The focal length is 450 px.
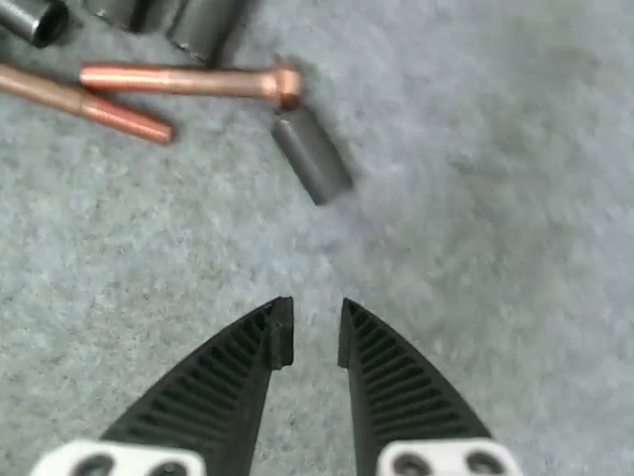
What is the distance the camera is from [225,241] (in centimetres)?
18.1

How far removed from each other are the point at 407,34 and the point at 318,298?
114 millimetres

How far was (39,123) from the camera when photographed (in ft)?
0.524

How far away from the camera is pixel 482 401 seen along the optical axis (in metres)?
0.222

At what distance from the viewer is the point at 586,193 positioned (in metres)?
0.208

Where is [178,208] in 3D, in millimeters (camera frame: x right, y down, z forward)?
(-58, -12, 175)

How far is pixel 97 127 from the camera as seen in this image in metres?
0.164

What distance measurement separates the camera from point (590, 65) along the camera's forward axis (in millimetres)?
196

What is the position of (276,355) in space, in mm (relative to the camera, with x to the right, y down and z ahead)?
(-13, 31, 118)

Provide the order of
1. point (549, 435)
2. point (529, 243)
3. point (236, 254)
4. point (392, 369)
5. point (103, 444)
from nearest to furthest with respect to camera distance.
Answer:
1. point (103, 444)
2. point (392, 369)
3. point (236, 254)
4. point (529, 243)
5. point (549, 435)

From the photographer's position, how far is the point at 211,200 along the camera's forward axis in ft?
0.580

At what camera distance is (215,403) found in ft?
0.296

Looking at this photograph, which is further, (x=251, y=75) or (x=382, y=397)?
(x=251, y=75)

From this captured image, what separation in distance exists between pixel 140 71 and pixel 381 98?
91mm

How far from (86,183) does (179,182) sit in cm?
3.3

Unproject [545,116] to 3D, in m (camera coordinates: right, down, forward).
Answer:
(0.096, -0.053, 0.196)

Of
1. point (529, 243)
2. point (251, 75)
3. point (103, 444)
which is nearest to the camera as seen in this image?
point (103, 444)

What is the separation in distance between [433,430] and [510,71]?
161 mm

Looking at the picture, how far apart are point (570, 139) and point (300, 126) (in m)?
0.123

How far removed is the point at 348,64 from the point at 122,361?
0.150m

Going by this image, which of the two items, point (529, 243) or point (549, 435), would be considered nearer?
point (529, 243)

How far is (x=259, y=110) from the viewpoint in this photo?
173mm

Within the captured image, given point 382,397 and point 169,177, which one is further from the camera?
point 169,177
